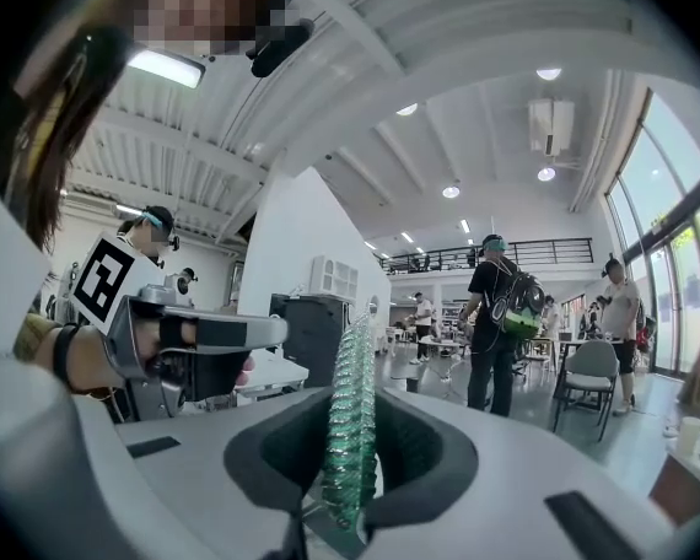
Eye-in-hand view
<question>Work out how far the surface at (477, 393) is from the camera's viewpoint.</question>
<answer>1.05 metres</answer>
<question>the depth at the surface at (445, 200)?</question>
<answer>6.49 metres</answer>
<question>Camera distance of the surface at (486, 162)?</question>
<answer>4.64 metres</answer>
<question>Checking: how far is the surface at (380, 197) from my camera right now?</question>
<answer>7.38 metres</answer>
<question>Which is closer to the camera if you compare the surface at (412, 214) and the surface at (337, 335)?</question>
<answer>the surface at (337, 335)</answer>
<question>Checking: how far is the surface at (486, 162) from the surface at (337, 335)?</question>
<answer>6.86 metres</answer>
